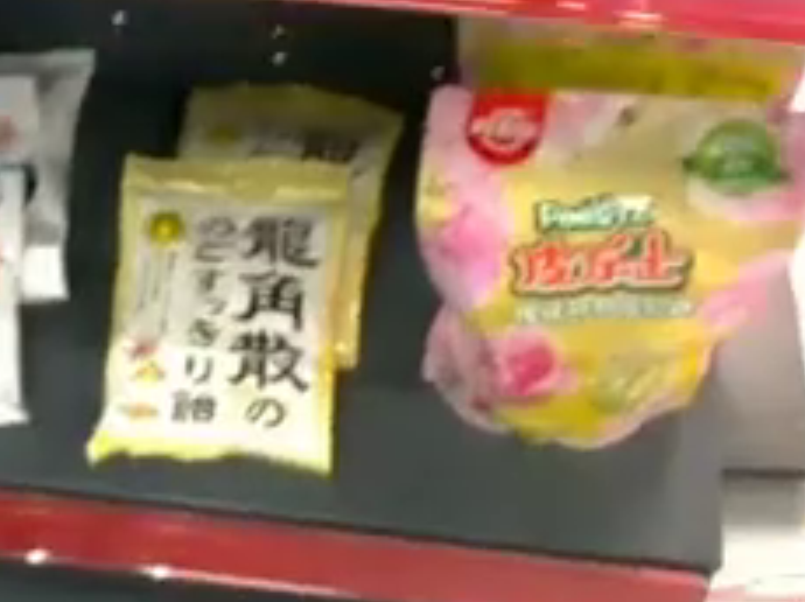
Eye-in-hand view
Which one's nearer, the pink-and-green bag @ (638, 257) or the yellow bag @ (232, 288)?
=> pink-and-green bag
the yellow bag @ (232, 288), width
Answer in millimeters. No need to be exact. Digits only.
=> 129
The yellow bag @ (232, 288) and the pink-and-green bag @ (638, 257): distance, in millimeters? No need to be exact. Digits only.
=> 237
